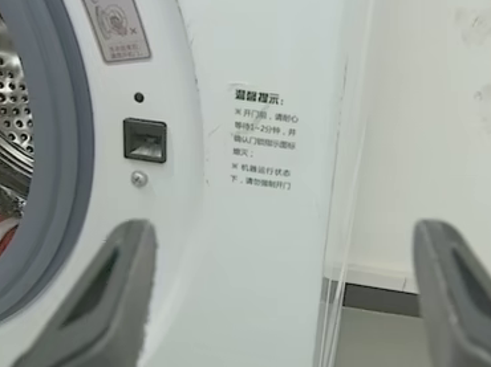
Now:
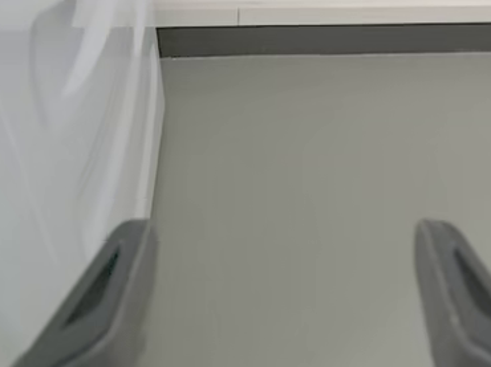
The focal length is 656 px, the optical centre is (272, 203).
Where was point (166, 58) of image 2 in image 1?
[347, 309]
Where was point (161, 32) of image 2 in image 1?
[348, 287]
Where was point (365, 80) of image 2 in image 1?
out of view
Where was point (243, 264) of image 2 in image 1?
out of view
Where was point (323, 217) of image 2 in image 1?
out of view
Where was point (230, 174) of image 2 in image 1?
out of view
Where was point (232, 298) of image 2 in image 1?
out of view
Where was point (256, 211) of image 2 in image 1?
out of view
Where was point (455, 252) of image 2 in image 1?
on the gripper
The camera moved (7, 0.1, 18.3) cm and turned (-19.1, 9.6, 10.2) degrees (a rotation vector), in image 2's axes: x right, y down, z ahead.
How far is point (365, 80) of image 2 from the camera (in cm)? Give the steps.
Match in image 1: out of view, so can't triangulate
Depth ~ 83.0 cm
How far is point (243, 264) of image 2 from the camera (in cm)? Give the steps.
Match in image 1: out of view, so can't triangulate
Depth ~ 62.0 cm
